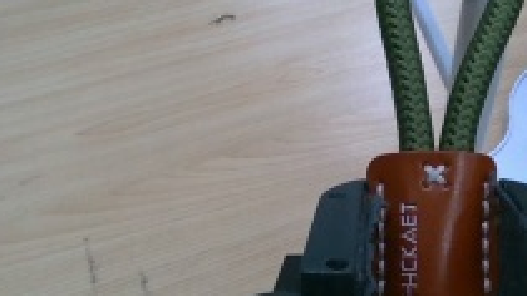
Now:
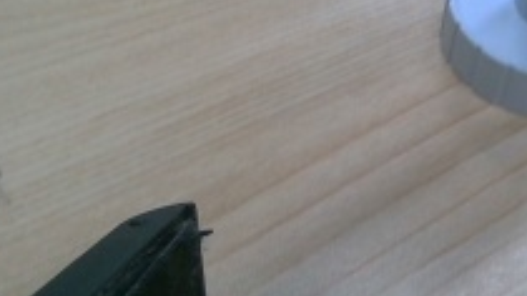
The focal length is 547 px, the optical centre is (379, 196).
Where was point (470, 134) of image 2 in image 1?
hidden
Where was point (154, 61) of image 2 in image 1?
[231, 223]
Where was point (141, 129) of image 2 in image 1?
[223, 261]
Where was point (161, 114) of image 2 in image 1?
[234, 254]
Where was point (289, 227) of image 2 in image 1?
out of view
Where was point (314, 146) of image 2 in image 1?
hidden
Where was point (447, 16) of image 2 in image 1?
hidden
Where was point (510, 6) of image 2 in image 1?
hidden
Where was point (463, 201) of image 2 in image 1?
out of view
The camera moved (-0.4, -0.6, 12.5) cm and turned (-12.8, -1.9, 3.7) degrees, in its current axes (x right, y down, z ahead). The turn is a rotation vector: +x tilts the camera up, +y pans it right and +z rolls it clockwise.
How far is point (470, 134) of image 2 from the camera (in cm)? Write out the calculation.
In image 1: hidden, so can't triangulate
Depth by eye ≈ 14.3 cm
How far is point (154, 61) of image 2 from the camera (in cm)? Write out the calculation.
In image 1: (231, 223)
Lens distortion: small
Corrected for the turn = (231, 223) rotated by (12.8, 1.9, -3.7) degrees = (247, 109)
Disparity in x = 247 - 154 = 93 px
Pixels from centre = 247 - 379 = -132 px
Depth = (focal length · move right - pixels from centre · move ahead) / disparity = (547 · (-0.4) - (-132) · 12.5) / 93 = (-218.8 - (-1650)) / 93 = 1431.2 / 93 = 15.4 cm
